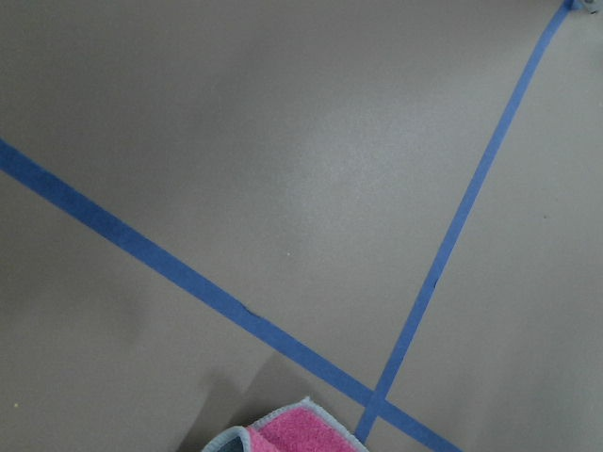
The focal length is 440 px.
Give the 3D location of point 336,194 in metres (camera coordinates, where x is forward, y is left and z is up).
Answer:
(0.251, -0.020, 0.019)

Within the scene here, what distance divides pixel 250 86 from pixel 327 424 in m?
0.182

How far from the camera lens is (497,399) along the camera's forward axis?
0.302 metres

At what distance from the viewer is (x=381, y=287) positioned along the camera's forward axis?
0.858 ft

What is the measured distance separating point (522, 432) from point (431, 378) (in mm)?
99

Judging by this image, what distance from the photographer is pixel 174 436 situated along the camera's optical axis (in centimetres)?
20.3

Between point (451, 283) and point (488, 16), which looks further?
point (488, 16)

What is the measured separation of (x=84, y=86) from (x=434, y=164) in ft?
0.680

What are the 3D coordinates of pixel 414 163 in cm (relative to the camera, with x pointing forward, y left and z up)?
(27.9, -7.2, 4.1)

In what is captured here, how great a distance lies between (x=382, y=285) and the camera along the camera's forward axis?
26.2 cm

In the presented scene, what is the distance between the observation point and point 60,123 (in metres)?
0.189

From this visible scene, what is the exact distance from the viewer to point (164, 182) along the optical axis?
0.208m

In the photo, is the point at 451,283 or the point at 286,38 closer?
the point at 286,38

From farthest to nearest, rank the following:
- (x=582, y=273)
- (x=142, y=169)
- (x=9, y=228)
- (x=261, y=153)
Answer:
(x=582, y=273)
(x=261, y=153)
(x=142, y=169)
(x=9, y=228)

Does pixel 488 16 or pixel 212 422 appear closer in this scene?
pixel 212 422

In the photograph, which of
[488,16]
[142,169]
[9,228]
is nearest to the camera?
[9,228]

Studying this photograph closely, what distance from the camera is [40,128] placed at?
0.610 feet

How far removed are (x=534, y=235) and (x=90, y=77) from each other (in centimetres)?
31.0

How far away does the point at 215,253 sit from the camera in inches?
8.55

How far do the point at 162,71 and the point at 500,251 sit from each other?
24.9 centimetres

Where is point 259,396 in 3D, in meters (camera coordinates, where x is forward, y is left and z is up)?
(0.223, 0.021, -0.086)

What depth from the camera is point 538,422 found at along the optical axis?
1.049 feet

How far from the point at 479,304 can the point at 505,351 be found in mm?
43
